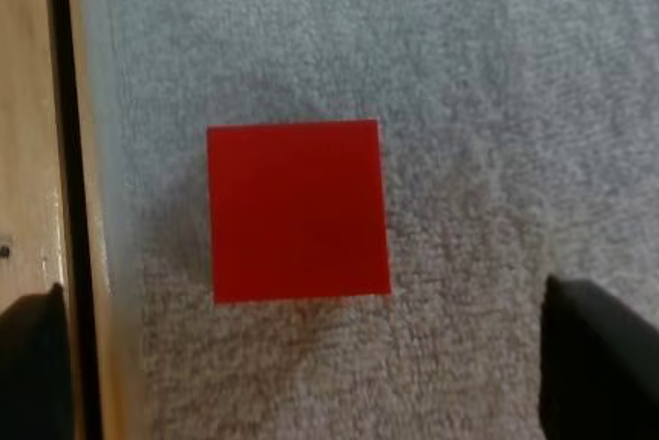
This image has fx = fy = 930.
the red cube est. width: 38 mm
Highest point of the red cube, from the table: 41 mm
